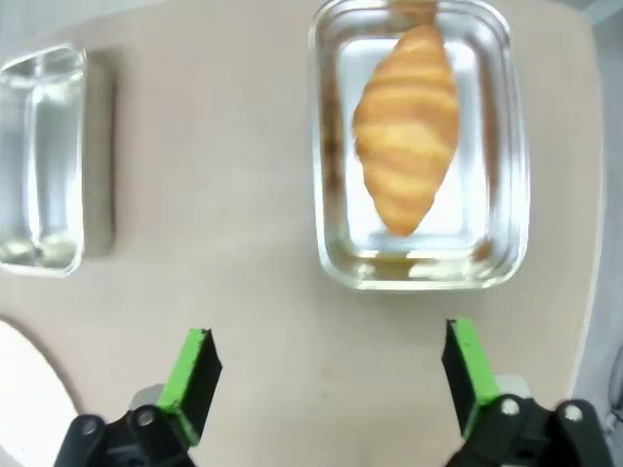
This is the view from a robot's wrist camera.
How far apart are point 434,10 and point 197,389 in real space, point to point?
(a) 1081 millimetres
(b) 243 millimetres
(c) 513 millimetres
(b)
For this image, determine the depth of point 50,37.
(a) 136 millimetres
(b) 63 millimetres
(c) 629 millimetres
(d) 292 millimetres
(d)
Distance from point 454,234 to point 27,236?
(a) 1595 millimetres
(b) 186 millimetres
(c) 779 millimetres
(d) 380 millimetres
(d)
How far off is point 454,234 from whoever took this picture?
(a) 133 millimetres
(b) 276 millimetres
(b)
